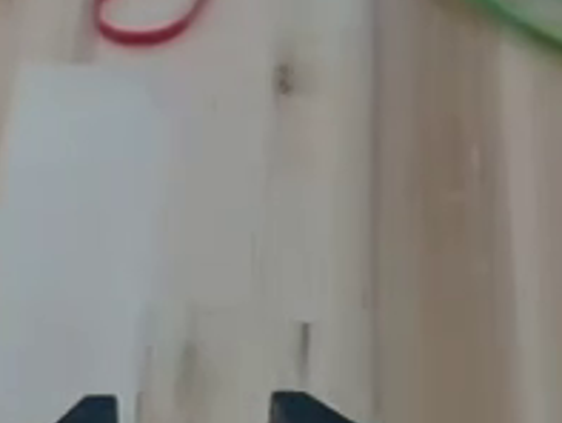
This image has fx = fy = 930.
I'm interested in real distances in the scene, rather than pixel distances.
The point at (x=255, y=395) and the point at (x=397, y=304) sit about 4.2 centimeters from each other.
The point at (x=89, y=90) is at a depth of 24.9 centimeters.
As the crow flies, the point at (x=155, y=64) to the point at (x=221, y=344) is 8.4 centimeters.
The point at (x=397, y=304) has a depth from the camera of 22.8 centimeters.
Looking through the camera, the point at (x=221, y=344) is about 21.7 centimeters away.
